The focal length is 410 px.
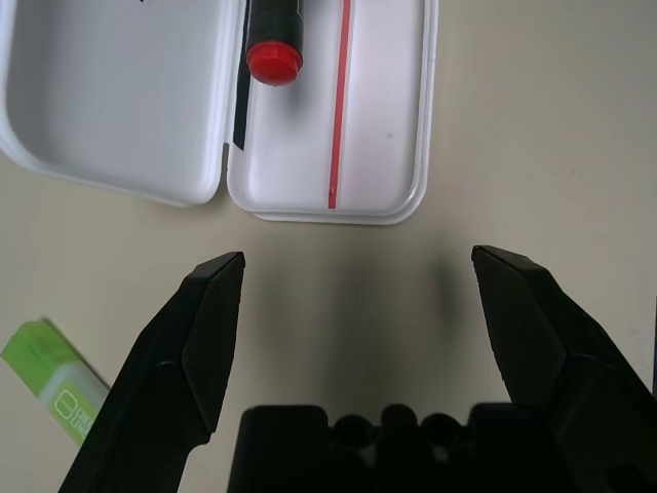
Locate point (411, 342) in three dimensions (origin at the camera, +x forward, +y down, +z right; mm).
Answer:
(165, 38, 33)

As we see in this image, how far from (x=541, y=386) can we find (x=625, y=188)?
0.113 m

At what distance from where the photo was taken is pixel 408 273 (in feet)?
0.552

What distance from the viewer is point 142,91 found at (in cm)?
14.2

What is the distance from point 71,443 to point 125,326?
0.207 feet

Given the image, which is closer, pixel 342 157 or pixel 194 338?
pixel 194 338

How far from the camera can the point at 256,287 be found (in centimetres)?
18.2

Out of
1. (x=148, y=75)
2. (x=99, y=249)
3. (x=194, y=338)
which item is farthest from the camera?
(x=99, y=249)

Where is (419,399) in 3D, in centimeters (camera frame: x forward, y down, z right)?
(16.1, 6.0, 3.6)

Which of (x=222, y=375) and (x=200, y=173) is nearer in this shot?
(x=222, y=375)

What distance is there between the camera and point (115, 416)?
6.7cm

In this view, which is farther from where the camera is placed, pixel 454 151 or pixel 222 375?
pixel 454 151

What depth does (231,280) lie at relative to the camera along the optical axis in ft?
0.370

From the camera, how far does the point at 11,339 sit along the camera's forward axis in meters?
0.204

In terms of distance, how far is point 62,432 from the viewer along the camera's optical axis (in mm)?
197

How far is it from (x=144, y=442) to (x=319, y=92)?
155 millimetres

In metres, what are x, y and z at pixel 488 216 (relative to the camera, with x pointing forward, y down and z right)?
(0.163, -0.013, 0.064)

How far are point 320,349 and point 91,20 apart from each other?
0.142 meters

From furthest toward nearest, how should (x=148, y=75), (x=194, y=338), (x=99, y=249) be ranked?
1. (x=99, y=249)
2. (x=148, y=75)
3. (x=194, y=338)

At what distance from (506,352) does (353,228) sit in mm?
90

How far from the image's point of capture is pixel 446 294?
6.45 inches

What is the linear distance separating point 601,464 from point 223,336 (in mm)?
83

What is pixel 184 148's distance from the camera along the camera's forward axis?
162 millimetres
